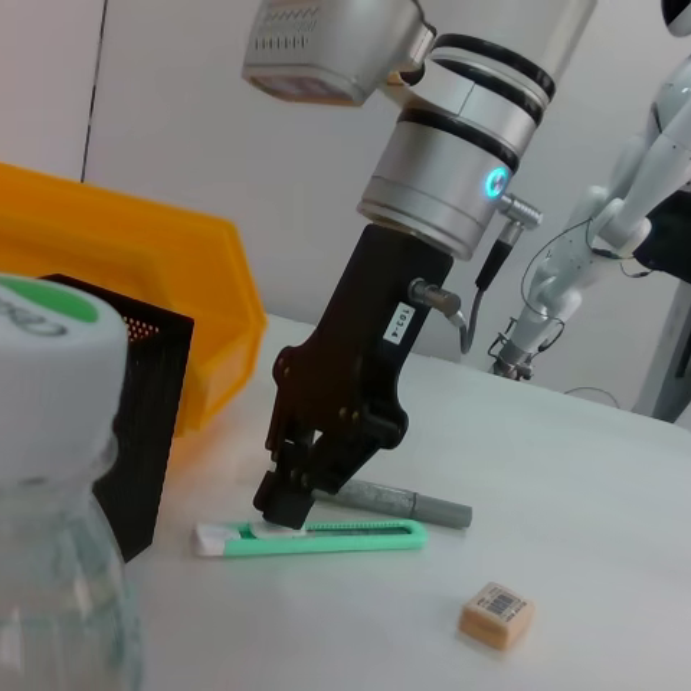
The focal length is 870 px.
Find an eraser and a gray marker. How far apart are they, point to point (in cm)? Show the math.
Eraser: at (497, 615), depth ≈ 37.9 cm
Gray marker: at (400, 501), depth ≈ 47.4 cm
Difference in the image plane ≈ 4.3 cm
Depth difference = 47.4 - 37.9 = 9.5 cm
Distance = sqrt(difference in the image plane^2 + depth difference^2) = sqrt(4.3^2 + 9.5^2) = 10.4 cm
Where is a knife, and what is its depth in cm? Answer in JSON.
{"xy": [334, 534], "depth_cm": 42.8}
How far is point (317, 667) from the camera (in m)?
0.341
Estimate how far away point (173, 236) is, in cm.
55.5
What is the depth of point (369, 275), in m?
0.372
